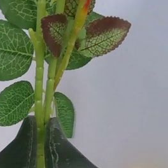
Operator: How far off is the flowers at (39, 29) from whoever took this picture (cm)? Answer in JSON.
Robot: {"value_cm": 11.5}
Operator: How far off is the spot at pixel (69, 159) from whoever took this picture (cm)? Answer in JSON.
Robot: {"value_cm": 8.8}
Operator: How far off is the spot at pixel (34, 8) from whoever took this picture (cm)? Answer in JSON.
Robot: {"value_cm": 11.4}
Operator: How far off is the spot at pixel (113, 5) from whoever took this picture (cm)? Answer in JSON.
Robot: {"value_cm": 43.1}
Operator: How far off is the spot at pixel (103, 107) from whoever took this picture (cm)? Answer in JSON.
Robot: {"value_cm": 53.3}
